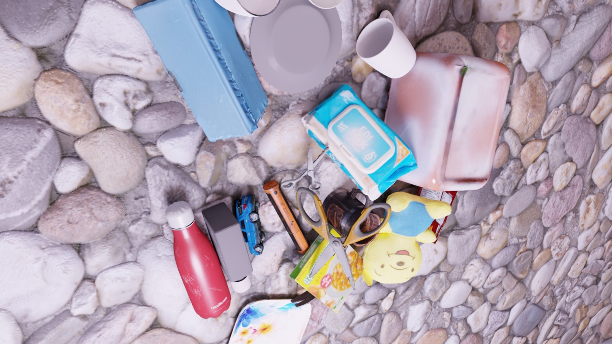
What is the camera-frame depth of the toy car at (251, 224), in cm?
82.7
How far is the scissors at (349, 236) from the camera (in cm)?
83.6
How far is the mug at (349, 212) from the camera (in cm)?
89.5
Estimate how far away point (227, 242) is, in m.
0.79
